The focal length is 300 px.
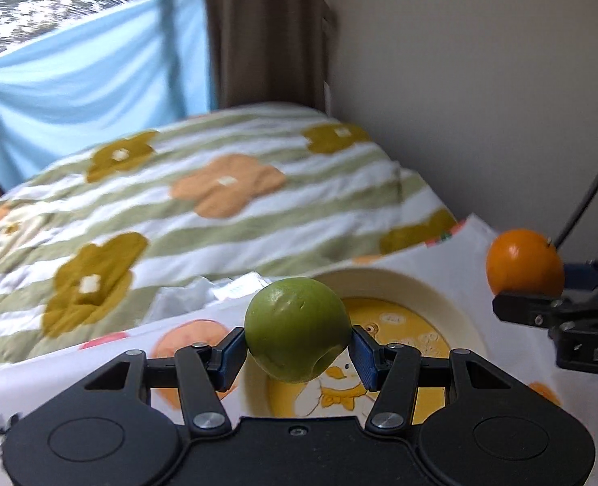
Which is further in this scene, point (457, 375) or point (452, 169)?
point (452, 169)

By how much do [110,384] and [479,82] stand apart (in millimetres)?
916

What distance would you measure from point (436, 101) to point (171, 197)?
0.81 meters

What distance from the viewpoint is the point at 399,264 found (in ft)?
1.04

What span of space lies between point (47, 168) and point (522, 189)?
1.56m

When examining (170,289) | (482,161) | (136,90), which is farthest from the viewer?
(136,90)

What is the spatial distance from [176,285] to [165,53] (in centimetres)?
115.9

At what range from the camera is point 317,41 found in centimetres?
110.9

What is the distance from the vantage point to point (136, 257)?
0.55m

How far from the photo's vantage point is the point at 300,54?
1.18 metres

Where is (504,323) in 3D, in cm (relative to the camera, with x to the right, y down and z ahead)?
(21.7, 8.1, 25.6)

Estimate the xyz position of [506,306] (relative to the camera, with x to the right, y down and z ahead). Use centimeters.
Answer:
(12.1, 3.5, 14.2)

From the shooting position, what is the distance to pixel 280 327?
0.12 metres

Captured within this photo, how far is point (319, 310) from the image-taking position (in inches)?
4.77

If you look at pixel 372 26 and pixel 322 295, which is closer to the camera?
pixel 322 295

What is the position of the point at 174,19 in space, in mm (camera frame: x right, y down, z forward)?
(-540, -1001, 975)

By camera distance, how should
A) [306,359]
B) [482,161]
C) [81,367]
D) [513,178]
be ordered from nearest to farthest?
[306,359] → [81,367] → [513,178] → [482,161]

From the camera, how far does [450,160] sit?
0.83m

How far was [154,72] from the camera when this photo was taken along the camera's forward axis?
1096 millimetres

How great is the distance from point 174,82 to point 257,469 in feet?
4.91

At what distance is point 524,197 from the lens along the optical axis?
0.62 metres

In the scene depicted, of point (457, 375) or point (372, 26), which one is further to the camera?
point (372, 26)

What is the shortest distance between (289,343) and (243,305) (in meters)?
0.17
